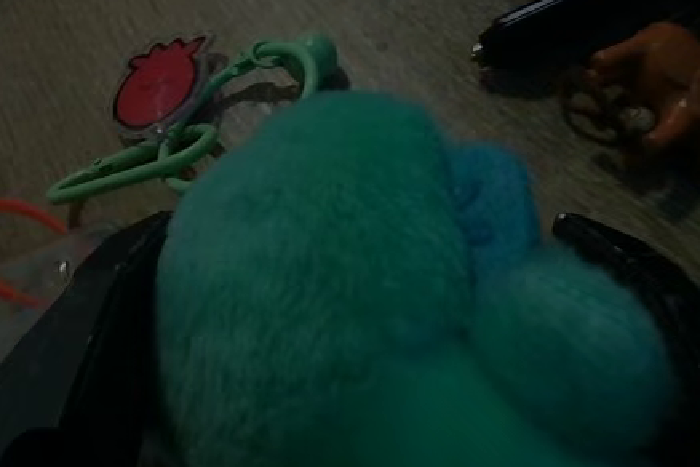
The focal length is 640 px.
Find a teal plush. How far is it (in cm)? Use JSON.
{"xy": [392, 367], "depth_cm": 6.9}
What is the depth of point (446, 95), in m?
0.14
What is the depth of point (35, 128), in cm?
17.2
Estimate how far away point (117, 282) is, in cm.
8.3
